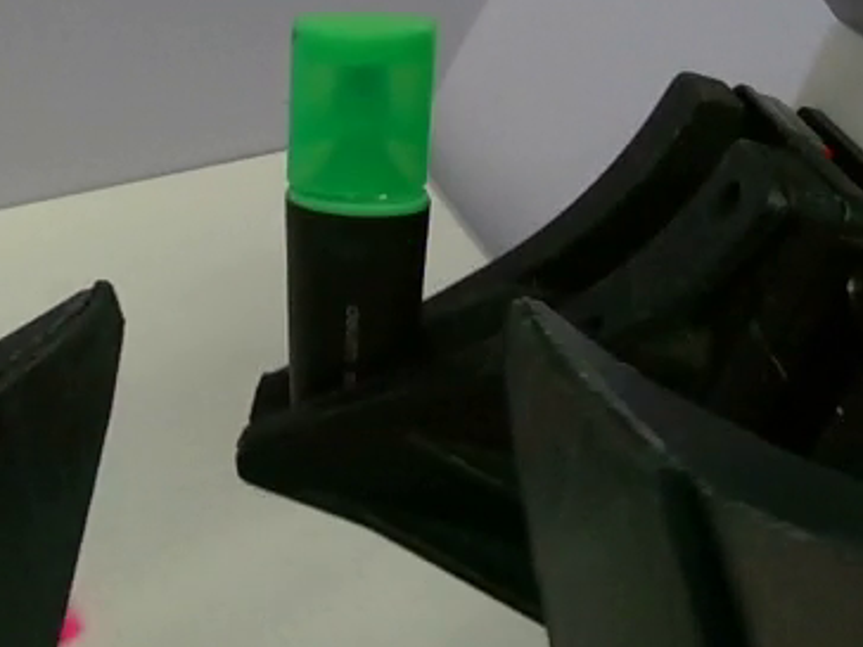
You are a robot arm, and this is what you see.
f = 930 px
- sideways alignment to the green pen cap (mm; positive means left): -8
